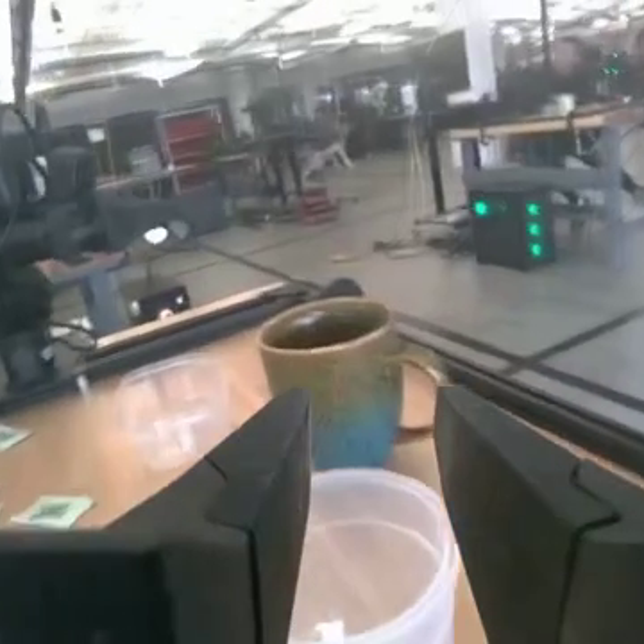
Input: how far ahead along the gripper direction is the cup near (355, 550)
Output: about 5.5 in
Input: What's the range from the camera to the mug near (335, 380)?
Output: about 15.1 in
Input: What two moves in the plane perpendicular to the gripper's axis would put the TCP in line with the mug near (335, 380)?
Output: 0.1 in left, 4.6 in down
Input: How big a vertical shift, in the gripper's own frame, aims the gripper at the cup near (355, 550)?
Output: 6.2 in down
